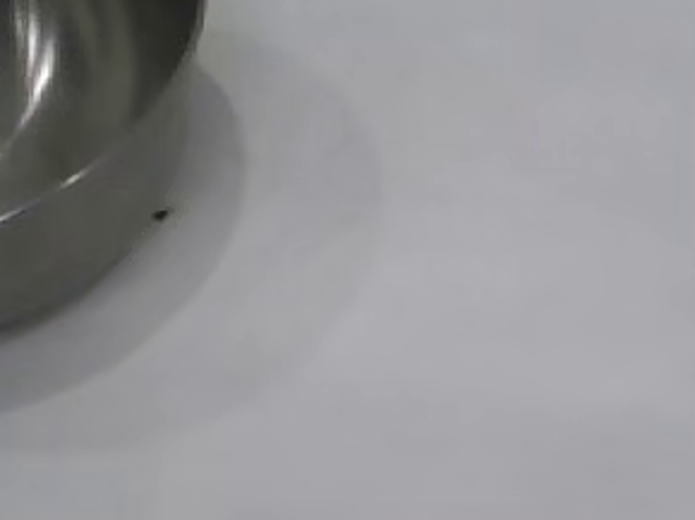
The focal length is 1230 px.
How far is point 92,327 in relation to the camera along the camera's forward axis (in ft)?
1.131

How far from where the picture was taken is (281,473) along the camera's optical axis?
1.017 ft

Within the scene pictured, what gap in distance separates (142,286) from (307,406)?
6.5cm

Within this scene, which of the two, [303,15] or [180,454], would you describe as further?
[303,15]

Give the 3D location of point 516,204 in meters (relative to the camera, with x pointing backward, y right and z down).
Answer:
(-0.362, 0.050, -0.016)

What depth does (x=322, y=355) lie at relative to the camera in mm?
333

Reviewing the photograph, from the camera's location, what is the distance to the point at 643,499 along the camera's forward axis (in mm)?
297

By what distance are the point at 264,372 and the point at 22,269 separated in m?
0.068

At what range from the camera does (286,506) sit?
0.304 meters

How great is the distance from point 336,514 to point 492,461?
4.2 centimetres

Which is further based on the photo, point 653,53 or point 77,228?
point 653,53

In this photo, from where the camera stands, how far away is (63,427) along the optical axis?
32.4 centimetres

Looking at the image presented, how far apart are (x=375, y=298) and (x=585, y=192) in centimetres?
7.3

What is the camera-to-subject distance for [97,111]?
38.8 centimetres

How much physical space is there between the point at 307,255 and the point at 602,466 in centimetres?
10.6

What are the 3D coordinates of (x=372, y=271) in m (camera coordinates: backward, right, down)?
(-0.350, 0.007, 0.003)

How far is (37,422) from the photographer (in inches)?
12.82

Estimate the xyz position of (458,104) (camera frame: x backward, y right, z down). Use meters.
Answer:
(-0.391, 0.035, -0.049)

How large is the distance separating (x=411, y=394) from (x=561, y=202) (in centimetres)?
8.0

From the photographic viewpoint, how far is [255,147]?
15.17 inches
